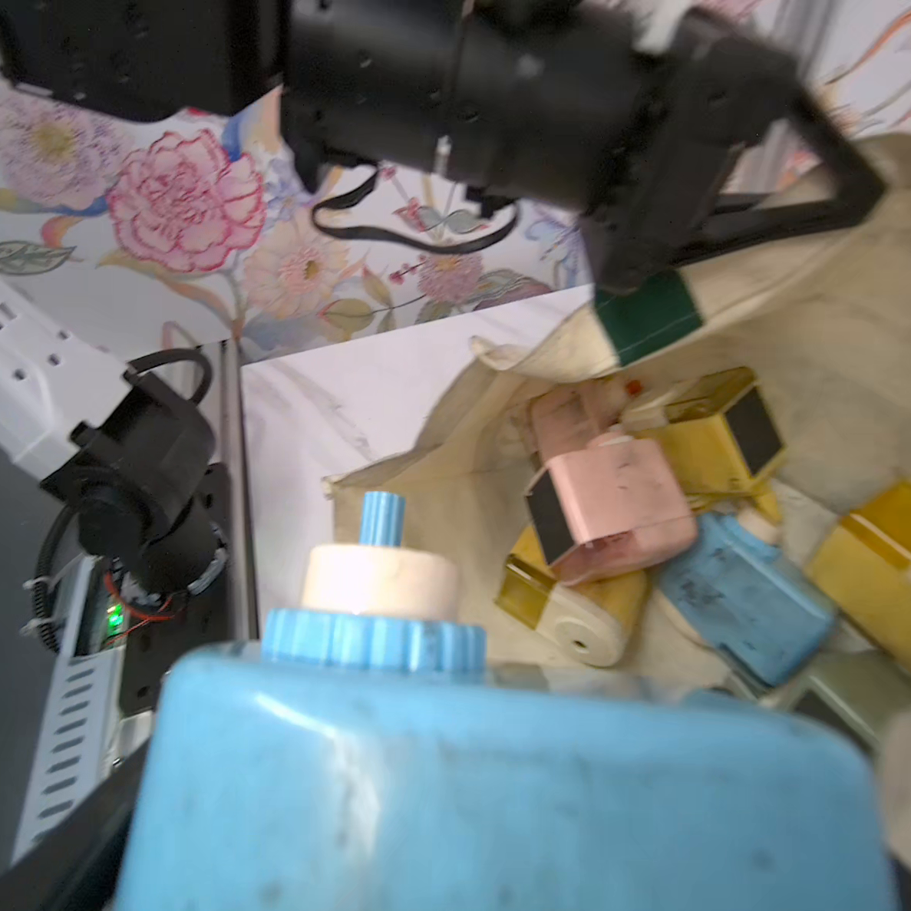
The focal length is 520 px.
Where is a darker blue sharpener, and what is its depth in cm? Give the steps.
Location: (747, 599)
Edge pixels: (703, 641), (783, 558)
Size in pixels = √((783 - 703)² + (641 - 558)²) = 115 px
Real size ≈ 6.4 cm
Distance = focal length × real size / size in pixels = 520 × 6.4 / 115 = 28.9 cm
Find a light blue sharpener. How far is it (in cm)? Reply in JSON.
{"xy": [476, 797], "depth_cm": 5.2}
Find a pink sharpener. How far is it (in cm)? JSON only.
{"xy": [612, 504], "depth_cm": 28.9}
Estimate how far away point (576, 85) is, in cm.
15.5
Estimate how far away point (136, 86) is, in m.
0.152
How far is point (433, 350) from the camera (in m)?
0.612
